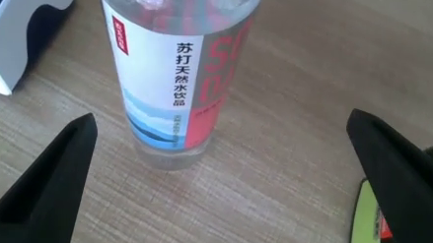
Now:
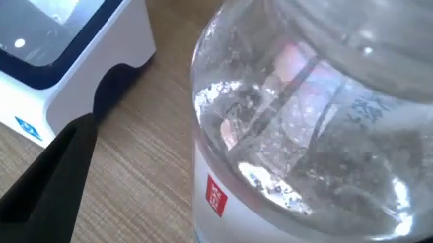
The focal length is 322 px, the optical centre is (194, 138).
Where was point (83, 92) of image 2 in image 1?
[16, 28]
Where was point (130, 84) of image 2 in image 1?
[59, 26]
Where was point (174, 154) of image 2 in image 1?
[107, 81]
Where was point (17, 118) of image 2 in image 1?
out of view
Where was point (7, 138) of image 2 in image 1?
out of view
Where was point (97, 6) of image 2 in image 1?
out of view
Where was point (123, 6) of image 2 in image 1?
out of view
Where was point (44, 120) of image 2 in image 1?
out of view
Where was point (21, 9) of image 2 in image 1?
out of view
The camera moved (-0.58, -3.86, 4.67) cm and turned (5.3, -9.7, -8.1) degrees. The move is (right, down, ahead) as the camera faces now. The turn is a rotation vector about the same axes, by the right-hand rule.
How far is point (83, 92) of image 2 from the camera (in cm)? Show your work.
Same point in image 1: (16, 28)
Lens distortion: small
With the camera's turn undone = (16, 28) rotated by (-5.3, 9.7, 8.1) degrees = (98, 49)
Parallax in y = 49 - 92 = -43 px
Pixels from centre = 49 - 138 = -89 px
Depth = (focal length * move down - pixels from centre * move ahead) / parallax = (322 * (-3.86) - (-89) * 4.67) / (-43) = (-1242.92 - (-415.63)) / (-43) = -827.29 / (-43) = 19.2 cm
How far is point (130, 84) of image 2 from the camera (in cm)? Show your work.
Same point in image 1: (59, 26)
Lens distortion: small
With the camera's turn undone = (59, 26) rotated by (-5.3, 9.7, 8.1) degrees = (136, 50)
Parallax in y = 50 - 84 = -34 px
Pixels from centre = 50 - 138 = -88 px
Depth = (focal length * move down - pixels from centre * move ahead) / parallax = (322 * (-3.86) - (-88) * 4.67) / (-34) = (-1242.92 - (-410.96)) / (-34) = -831.96 / (-34) = 24.5 cm
